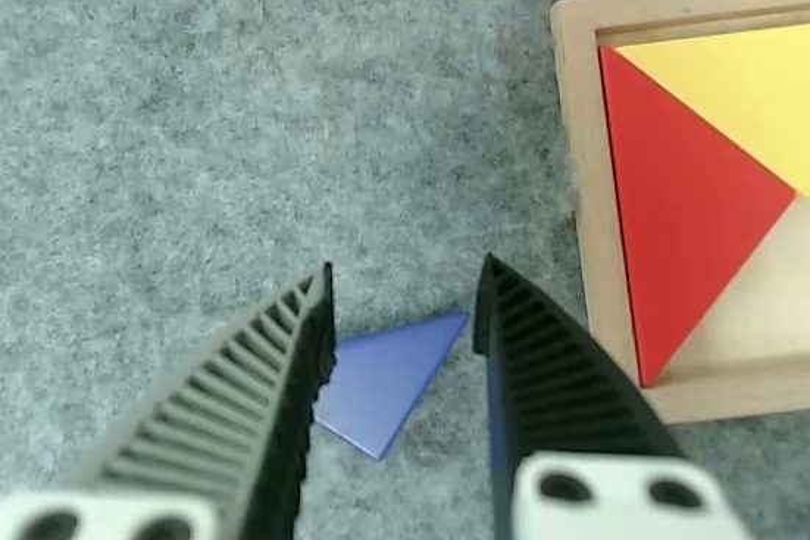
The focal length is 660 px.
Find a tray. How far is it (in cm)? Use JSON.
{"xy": [578, 128], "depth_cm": 18.2}
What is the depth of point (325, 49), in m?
0.185
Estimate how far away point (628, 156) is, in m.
0.179
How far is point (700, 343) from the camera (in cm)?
18.3
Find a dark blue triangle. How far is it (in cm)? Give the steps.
Position in the image: (384, 377)
Opposite edges: (344, 337), (426, 389)
Size in pixels = √((426 - 344)² + (389 - 337)²) = 97 px
Actual size ≈ 2.6 cm
Distance = focal length × actual size / size in pixels = 660 × 2.6 / 97 = 17.7 cm
